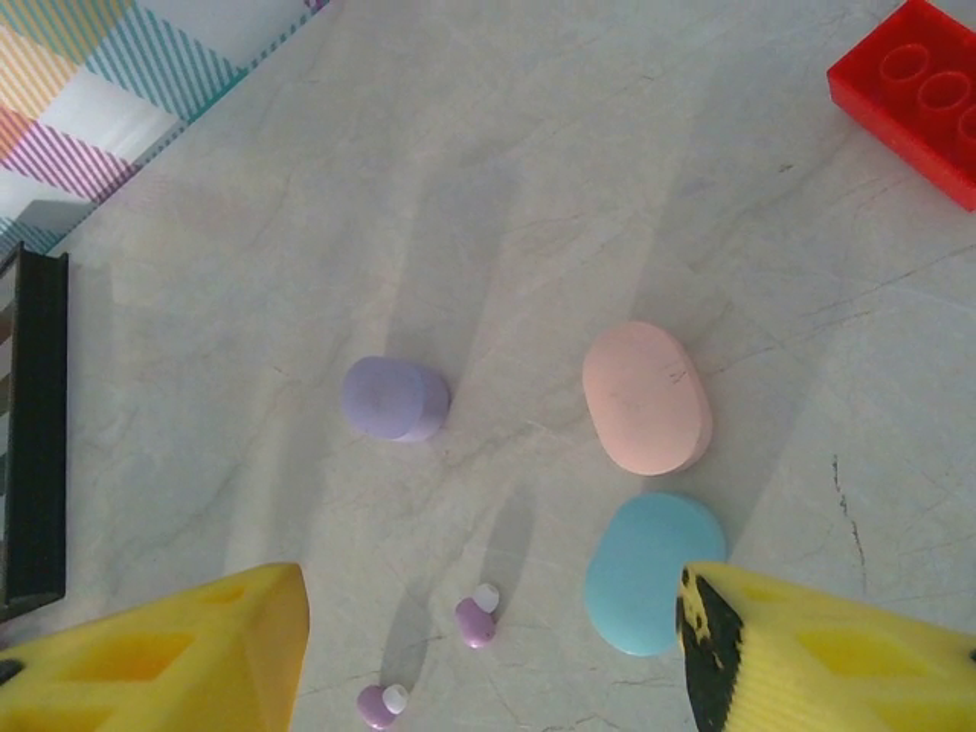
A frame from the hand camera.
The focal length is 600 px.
the lilac case at (394,397) measured width - 40 mm
the red studded block at (915,90) to the lilac case at (394,397) straight line - 232 mm
closer to viewer the blue case at (651,572) vs the lilac case at (394,397) - the blue case
camera depth of the pink case at (648,394) - 220 mm
the pink case at (648,394) to the blue case at (651,572) straight line - 63 mm
